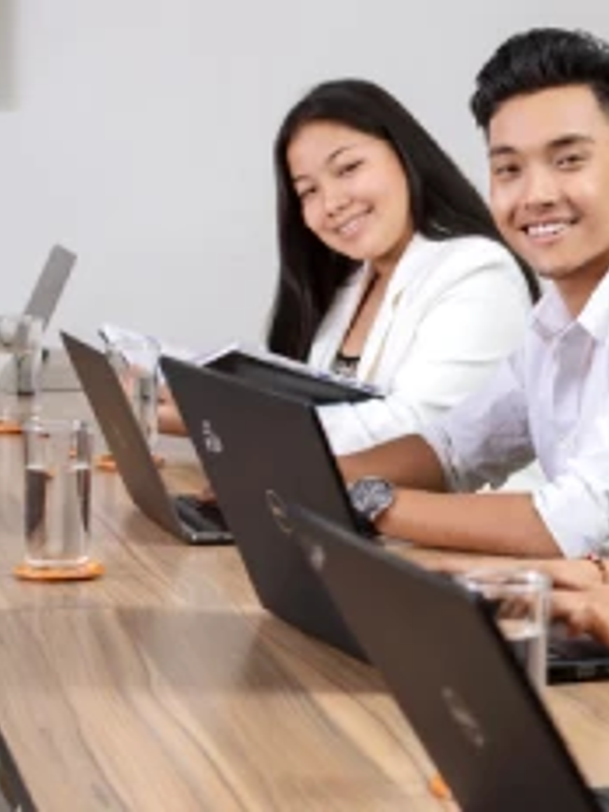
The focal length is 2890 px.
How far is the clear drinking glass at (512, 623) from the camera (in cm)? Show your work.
Edge pixels: (462, 574), (542, 687)
Actual size ≈ 9.6 cm
Size in pixels = √((542 − 462)² + (687 − 574)²) = 138 px
Distance = focal length × actual size ÷ size in pixels = 2890 × 9.6 ÷ 138 = 201.0 cm
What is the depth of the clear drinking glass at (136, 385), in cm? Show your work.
Edge pixels: (102, 326), (155, 450)
Actual size ≈ 17.4 cm
Size in pixels = √((155 − 102)² + (450 − 326)²) = 135 px
Distance = focal length × actual size ÷ size in pixels = 2890 × 17.4 ÷ 135 = 372.5 cm
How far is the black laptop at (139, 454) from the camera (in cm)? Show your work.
Edge pixels: (61, 333), (213, 544)
Actual size ≈ 29.8 cm
Size in pixels = √((213 − 61)² + (544 − 333)²) = 260 px
Distance = focal length × actual size ÷ size in pixels = 2890 × 29.8 ÷ 260 = 331.2 cm
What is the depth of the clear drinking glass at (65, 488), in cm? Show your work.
Edge pixels: (60, 418), (59, 579)
Actual size ≈ 17.0 cm
Size in pixels = √((60 − 59)² + (579 − 418)²) = 161 px
Distance = focal length × actual size ÷ size in pixels = 2890 × 17.0 ÷ 161 = 305.2 cm
